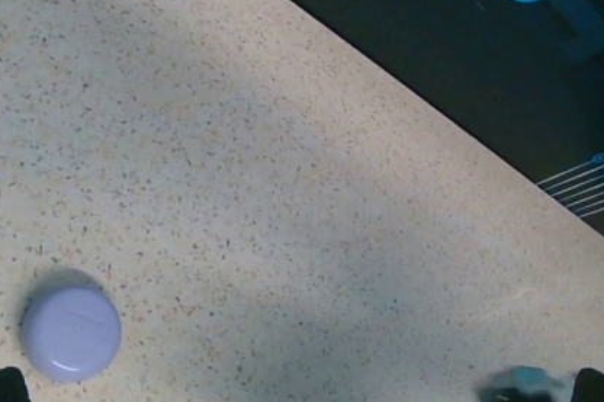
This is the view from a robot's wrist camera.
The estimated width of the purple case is 5 centimetres.
